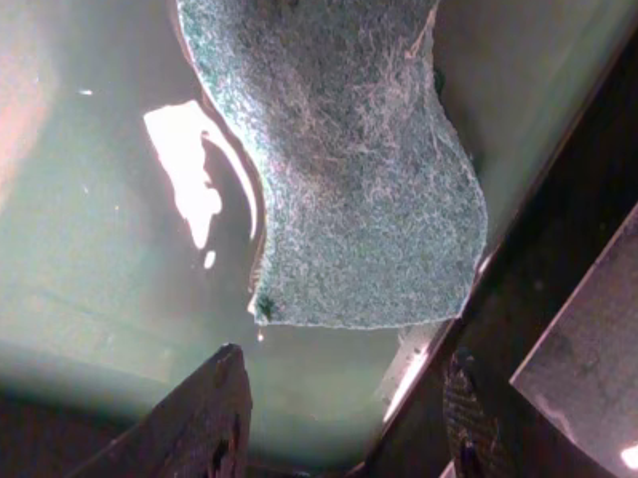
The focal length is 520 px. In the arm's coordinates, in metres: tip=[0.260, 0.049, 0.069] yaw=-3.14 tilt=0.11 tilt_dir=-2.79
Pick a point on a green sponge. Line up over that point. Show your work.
Green sponge: at (336, 127)
Spot straight below the gripper: (324, 235)
Offset right in the image ≈ 0.003 m
Offset up in the image ≈ 0.031 m
Image right, in the arm's axes = (cos(yaw), sin(yaw)) = (cos(-3.14), sin(-3.14)) = (-1.000, -0.002)
Image up, in the arm's axes = (-sin(yaw), cos(yaw)) = (0.002, -1.000)
Move = offset right × image right + offset up × image up = 0.003 × (-1.000, -0.002) + 0.031 × (0.002, -1.000) = (-0.003, -0.031) m
Target = tip + move = (0.260, 0.049) + (-0.003, -0.031) = (0.257, 0.018) m
Length of the move = √((-0.003)² + (-0.031)²) = 0.031 m
Lined up before the move (within 0.02 m)? 0.031 ≥ 0.02, so no
